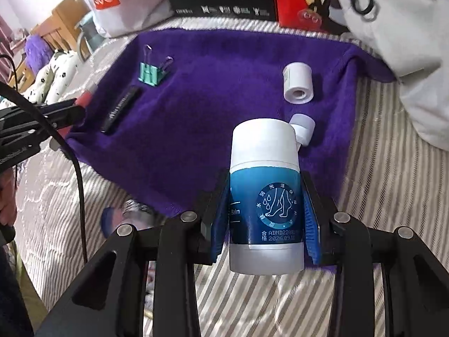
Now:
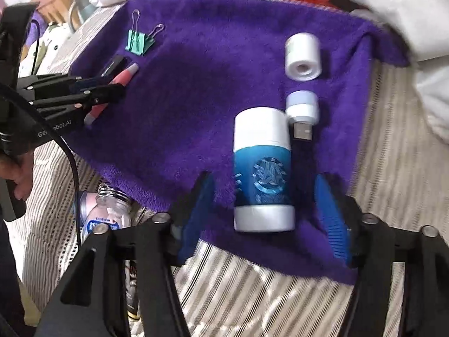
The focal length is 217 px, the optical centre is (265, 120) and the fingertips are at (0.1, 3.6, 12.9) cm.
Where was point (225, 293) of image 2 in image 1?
[241, 290]
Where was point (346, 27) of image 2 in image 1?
[335, 53]
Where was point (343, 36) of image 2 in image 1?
[332, 61]
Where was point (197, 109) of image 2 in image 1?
[209, 132]
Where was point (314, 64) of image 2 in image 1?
[308, 89]
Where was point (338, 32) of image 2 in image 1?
[327, 58]
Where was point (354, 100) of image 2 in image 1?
[343, 116]
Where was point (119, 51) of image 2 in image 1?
[133, 82]
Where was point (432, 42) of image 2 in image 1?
[408, 59]
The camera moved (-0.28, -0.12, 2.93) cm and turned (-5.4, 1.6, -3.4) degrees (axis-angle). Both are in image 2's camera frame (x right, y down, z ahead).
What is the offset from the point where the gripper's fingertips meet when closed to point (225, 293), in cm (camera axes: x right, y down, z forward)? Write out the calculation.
Same point in image 1: (241, 290)
Lens distortion: too large to triangulate
Depth ≈ 11.5 cm
Right of the camera ≈ -2.9 cm
Down from the camera ≈ 12.3 cm
Offset = (right, down, depth) − fingertips = (-2.9, 12.3, 11.5) − (0.1, 3.6, 12.9) = (-3.0, 8.7, -1.4) cm
Between the fingers? no
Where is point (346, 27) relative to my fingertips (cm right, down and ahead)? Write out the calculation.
Same point in image 1: (335, 53)
Lens distortion: too large to triangulate
Depth ≈ 17.2 cm
Right of the camera ≈ 7.3 cm
Down from the camera ≈ -8.4 cm
Offset = (right, down, depth) − fingertips = (7.3, -8.4, 17.2) − (0.1, 3.6, 12.9) = (7.2, -12.0, 4.3) cm
Between the fingers? no
